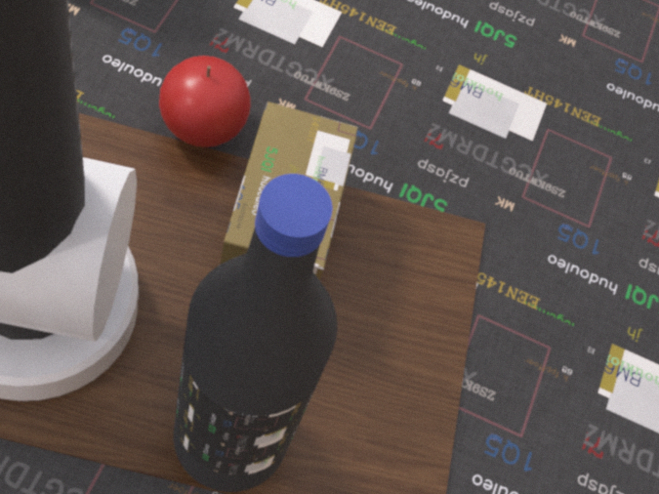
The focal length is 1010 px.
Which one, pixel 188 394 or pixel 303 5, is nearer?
pixel 188 394

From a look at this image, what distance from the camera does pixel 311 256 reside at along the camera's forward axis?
0.43m

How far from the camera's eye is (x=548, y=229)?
797mm

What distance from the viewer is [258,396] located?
1.635ft

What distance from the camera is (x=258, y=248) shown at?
428mm

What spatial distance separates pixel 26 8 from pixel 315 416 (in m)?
0.38

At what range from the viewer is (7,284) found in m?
0.56

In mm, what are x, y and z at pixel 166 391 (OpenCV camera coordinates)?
(-109, 97, 678)

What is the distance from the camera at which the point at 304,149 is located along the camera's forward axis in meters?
0.70

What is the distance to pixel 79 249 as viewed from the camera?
55.6 centimetres

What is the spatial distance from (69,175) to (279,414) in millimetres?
163

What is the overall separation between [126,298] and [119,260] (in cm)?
4.2

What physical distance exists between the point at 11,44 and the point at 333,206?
325 mm

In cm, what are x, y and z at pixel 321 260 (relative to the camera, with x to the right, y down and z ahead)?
(-0.5, 0.9, 66.5)

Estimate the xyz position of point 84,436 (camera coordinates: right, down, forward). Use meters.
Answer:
(-0.158, 0.123, 0.654)

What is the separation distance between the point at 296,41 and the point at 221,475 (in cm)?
38.4

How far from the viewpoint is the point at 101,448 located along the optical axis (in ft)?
2.14

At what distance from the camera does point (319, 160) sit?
2.302 ft
